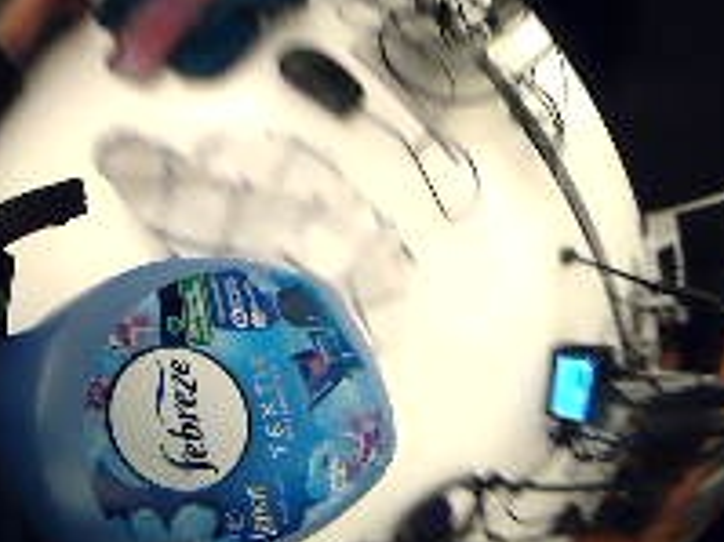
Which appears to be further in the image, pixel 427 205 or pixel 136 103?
pixel 427 205

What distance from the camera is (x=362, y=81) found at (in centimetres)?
29.2

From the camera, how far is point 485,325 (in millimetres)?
362

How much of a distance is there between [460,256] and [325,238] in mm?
186

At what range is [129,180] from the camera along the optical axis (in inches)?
6.67

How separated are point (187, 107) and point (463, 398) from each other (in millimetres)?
461

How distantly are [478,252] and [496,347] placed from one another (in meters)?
0.14

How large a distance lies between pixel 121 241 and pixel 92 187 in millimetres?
61

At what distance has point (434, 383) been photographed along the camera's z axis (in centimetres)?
32.2

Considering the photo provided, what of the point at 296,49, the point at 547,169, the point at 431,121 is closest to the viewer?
the point at 296,49

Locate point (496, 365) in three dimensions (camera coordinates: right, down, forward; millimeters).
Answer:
(189, 138, 370)

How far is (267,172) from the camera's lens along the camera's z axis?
0.23 metres

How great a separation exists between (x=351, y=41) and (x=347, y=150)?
17.6cm

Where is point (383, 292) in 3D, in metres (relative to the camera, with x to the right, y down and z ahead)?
(0.022, 0.022, 0.282)

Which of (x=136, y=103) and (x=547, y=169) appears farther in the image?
(x=547, y=169)

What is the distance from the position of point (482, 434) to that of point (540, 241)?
0.31 metres

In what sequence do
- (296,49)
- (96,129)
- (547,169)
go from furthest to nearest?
(547,169) → (296,49) → (96,129)

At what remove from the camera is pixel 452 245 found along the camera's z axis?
33.9cm

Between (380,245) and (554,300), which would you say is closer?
(380,245)

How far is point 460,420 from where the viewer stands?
0.34 metres

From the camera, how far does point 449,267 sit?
33.5 cm

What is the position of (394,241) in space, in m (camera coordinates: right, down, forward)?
(0.035, -0.030, 0.290)

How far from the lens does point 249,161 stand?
220mm
